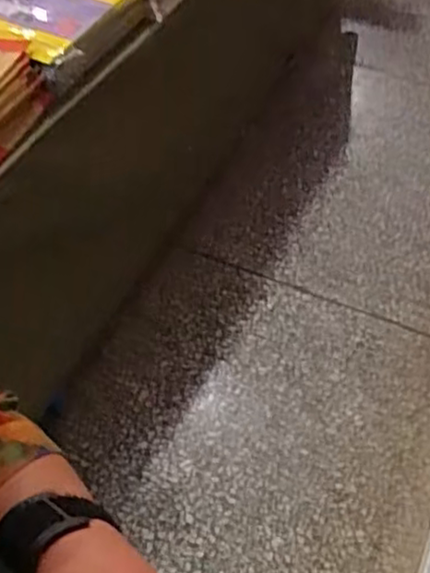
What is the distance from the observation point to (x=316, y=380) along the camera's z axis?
1306 mm

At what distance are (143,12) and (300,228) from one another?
607mm

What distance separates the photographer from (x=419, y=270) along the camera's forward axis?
1.477m

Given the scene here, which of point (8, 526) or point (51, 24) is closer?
point (8, 526)

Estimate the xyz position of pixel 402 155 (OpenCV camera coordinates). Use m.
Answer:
(0.429, -0.292, 1.675)

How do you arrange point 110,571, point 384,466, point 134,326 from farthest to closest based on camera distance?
point 134,326
point 384,466
point 110,571

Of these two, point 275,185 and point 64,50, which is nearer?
point 64,50

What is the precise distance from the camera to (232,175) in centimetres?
173.2

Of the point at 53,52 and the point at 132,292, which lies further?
the point at 132,292

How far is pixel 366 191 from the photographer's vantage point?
1617 millimetres

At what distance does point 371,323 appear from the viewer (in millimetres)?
1397

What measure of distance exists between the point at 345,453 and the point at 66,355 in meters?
0.568

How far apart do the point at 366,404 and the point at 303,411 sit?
0.388 feet

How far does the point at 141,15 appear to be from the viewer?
107.8cm

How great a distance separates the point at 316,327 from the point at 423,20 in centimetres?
109.9

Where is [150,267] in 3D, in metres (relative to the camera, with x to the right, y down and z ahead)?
(-0.136, -0.037, 1.517)

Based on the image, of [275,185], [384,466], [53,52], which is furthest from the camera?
[275,185]

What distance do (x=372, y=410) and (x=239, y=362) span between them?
259 millimetres

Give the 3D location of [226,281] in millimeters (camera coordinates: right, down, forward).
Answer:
(23, -6, 1446)

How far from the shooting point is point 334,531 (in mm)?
1114

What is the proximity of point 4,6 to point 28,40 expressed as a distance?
122 millimetres

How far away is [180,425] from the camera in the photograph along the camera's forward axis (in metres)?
1.227

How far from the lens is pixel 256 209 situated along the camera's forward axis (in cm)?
160.1
